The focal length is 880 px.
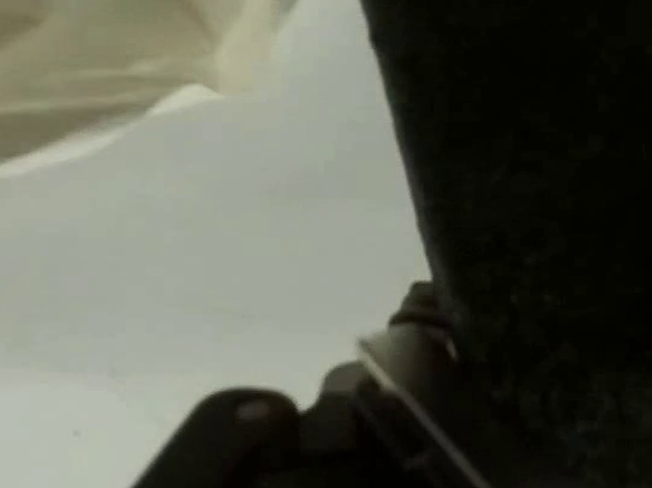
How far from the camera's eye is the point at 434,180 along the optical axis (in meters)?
0.13

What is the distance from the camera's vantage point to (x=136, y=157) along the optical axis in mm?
278

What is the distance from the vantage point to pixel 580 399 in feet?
0.45

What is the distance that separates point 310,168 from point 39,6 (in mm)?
90

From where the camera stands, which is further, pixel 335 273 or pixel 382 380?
pixel 335 273

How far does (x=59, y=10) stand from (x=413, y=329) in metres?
0.17

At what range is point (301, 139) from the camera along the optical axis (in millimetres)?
280

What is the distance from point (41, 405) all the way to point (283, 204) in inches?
4.21

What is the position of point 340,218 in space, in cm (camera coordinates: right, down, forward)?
(0.5, -0.8, 29.3)

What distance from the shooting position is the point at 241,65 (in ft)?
0.88

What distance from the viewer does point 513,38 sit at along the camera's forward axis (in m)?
0.13

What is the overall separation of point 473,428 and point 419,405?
12mm

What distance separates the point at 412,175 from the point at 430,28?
0.074 feet

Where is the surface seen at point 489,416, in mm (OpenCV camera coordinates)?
(20, 21, 107)

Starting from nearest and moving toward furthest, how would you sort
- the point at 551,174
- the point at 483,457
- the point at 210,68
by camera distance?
1. the point at 483,457
2. the point at 551,174
3. the point at 210,68

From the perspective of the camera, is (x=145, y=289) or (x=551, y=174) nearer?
(x=551, y=174)

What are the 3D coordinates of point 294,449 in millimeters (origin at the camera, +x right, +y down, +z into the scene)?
(-4, 26, 114)

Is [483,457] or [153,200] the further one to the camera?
[153,200]

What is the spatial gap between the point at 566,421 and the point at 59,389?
0.21m

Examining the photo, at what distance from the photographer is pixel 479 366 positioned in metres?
0.14

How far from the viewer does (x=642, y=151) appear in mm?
128

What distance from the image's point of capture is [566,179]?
0.428 feet

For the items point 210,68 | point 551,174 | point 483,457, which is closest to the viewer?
point 483,457
